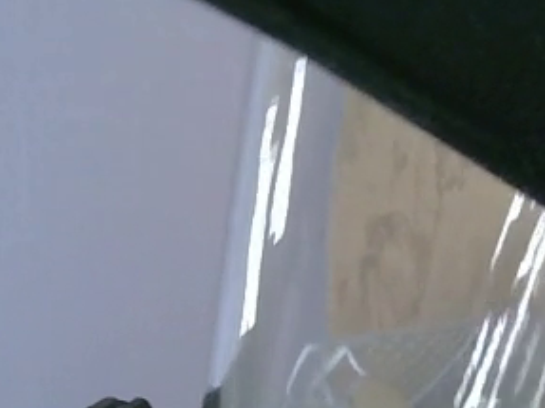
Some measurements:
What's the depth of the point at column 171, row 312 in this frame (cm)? 67.2cm
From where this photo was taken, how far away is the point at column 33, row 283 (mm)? 634mm
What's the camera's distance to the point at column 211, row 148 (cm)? 66.4cm
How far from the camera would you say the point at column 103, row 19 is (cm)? 62.3cm
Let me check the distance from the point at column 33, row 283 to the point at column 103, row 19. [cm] 19.9cm
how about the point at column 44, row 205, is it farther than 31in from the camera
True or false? false
